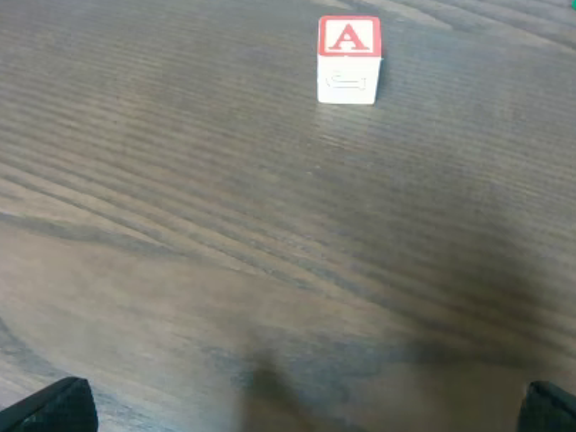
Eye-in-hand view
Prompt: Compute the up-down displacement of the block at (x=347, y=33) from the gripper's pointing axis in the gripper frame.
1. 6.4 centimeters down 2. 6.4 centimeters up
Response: 2

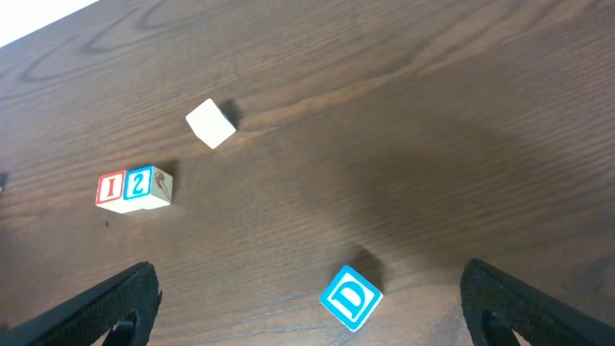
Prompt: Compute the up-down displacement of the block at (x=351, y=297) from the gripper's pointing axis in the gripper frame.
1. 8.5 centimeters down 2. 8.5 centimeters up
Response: 1

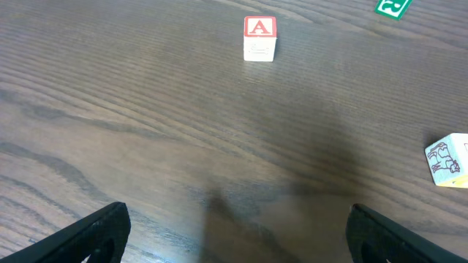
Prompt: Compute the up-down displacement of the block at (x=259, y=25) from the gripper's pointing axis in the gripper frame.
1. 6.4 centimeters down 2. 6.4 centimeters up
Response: 2

